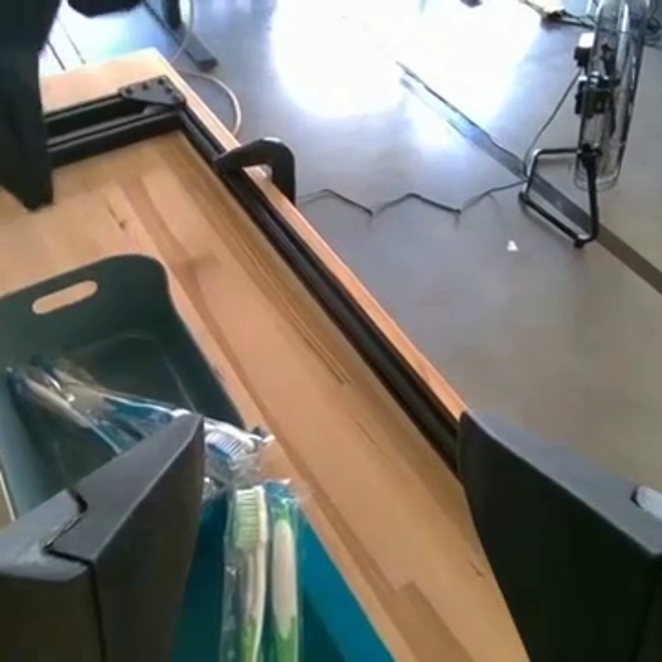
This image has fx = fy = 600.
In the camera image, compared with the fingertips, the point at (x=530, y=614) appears lower.
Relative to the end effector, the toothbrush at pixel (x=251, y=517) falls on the left.
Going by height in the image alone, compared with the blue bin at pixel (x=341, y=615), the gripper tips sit higher.
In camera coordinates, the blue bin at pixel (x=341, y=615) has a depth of 32.5 cm.
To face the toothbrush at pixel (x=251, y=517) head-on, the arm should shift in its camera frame down.
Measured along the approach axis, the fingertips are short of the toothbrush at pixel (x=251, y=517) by 16.4 cm.
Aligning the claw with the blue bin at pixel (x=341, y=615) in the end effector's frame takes 2.0 cm right and 20.5 cm down.
